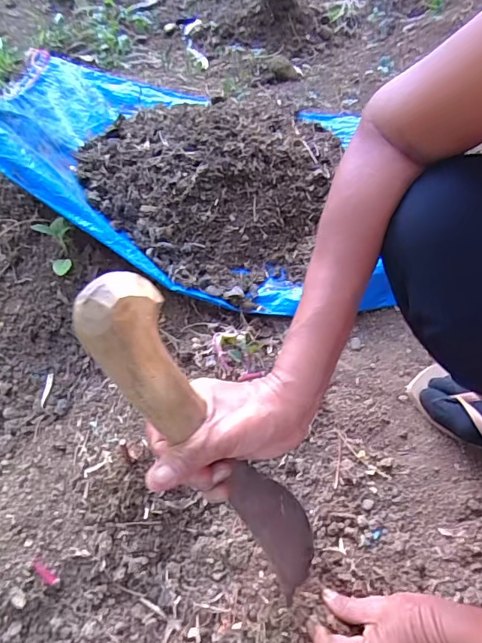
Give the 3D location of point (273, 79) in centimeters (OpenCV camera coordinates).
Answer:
(7.6, -56.3, 103.0)

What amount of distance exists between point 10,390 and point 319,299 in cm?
44.3

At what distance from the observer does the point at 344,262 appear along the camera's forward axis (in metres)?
0.332

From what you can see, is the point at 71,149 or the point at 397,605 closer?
the point at 397,605

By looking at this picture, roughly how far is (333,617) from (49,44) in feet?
4.467

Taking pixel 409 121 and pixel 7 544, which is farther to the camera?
pixel 7 544

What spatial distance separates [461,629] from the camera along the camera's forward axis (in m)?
0.355

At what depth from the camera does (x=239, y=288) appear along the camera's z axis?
0.621 metres

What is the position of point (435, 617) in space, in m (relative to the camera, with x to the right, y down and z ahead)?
(0.163, 0.247, 0.377)

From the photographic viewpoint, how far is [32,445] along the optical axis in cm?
54.4

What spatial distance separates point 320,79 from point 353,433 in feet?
2.767

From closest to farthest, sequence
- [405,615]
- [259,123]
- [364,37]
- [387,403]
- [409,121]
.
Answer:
[409,121]
[405,615]
[387,403]
[259,123]
[364,37]

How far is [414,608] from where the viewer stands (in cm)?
39.1

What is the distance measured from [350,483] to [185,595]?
0.696 feet

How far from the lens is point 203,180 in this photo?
0.648m

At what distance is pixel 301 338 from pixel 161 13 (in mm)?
1326

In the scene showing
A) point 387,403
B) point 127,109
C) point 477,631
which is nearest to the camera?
point 477,631

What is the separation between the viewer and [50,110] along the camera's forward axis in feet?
2.566

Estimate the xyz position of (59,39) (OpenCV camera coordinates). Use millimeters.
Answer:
(-463, -720, 1129)

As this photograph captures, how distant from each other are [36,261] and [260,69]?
2.506 feet

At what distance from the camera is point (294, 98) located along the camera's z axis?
3.134 feet

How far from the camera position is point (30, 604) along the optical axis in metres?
0.449

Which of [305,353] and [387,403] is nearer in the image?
[305,353]
